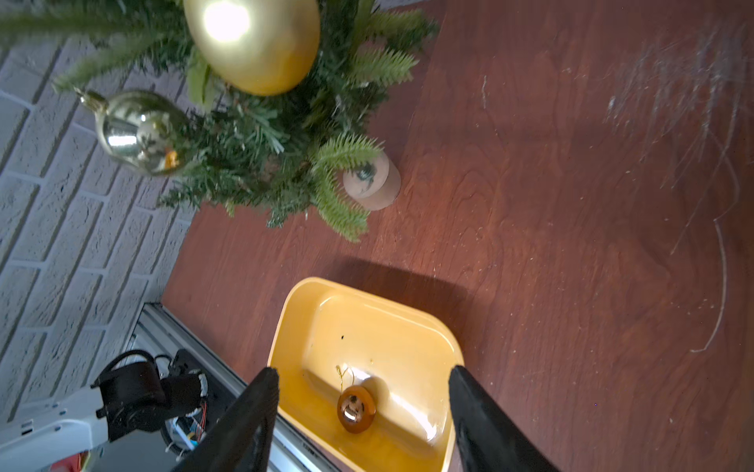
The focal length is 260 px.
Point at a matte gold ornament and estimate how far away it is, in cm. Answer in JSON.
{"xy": [255, 38], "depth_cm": 10.6}
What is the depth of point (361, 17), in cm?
18.2
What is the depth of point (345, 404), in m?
0.319
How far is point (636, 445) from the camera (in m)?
0.232
